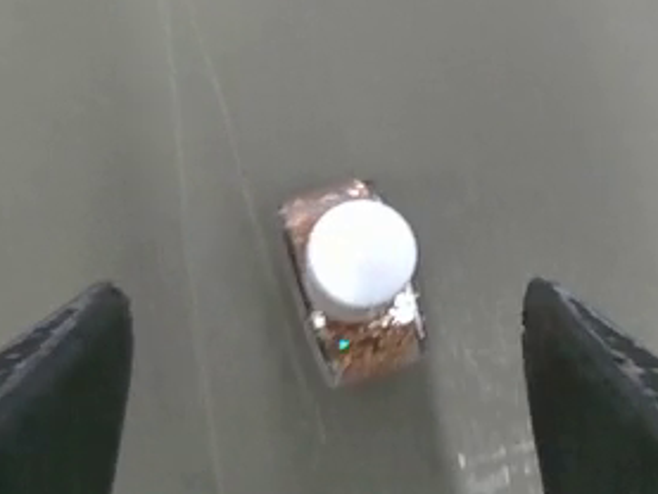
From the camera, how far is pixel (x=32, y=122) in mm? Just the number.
201
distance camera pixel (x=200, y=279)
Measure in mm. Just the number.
197
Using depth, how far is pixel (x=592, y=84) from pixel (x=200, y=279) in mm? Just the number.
97
